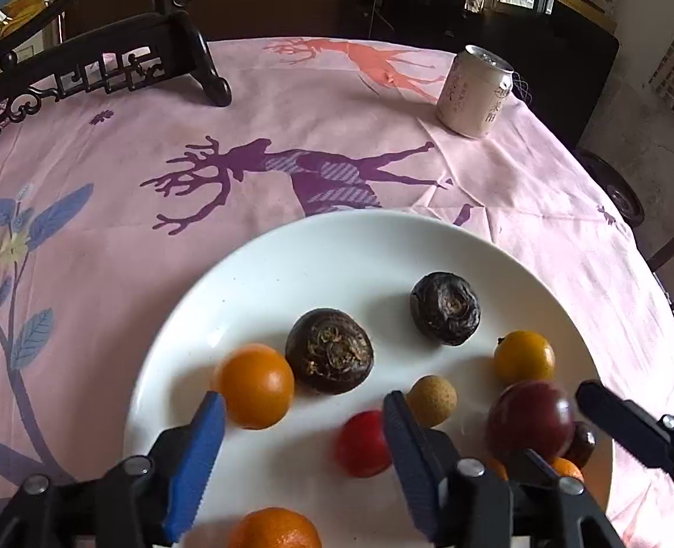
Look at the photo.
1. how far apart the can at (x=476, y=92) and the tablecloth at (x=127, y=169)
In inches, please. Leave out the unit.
12.6
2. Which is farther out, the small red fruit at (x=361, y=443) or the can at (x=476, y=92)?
can
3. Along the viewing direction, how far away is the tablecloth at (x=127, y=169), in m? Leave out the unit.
0.236
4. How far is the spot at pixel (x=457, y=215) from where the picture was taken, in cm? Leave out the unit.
25.4
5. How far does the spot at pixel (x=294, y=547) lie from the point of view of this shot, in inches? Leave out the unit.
4.1
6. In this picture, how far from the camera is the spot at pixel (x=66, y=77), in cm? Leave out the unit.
23.5
